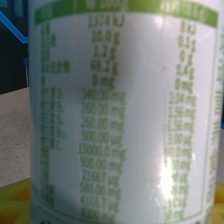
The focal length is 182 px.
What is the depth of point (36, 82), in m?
0.048
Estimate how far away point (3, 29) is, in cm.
47.0
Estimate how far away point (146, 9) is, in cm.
4.0
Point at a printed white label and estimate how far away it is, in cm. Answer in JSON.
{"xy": [124, 117], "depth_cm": 4.2}
